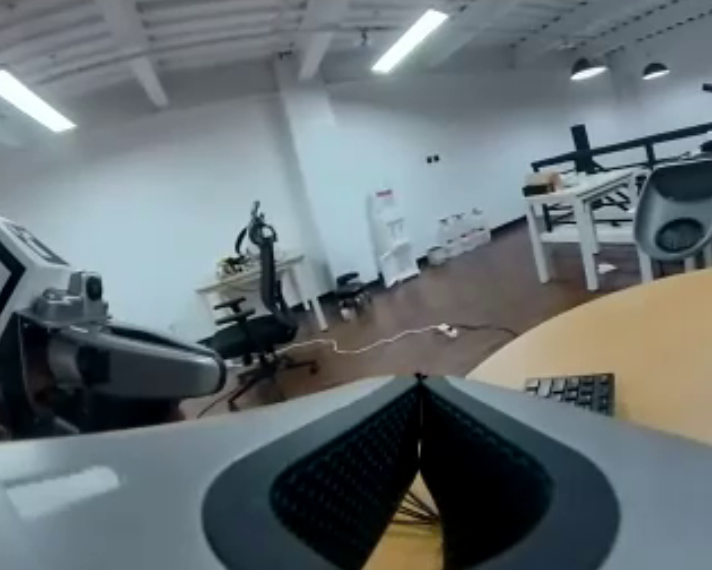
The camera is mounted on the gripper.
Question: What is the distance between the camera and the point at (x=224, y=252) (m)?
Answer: 3.958

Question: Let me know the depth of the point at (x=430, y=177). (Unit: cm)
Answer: 460.9

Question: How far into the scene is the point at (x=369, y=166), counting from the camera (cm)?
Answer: 433.5

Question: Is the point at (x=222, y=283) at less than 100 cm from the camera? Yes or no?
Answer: no

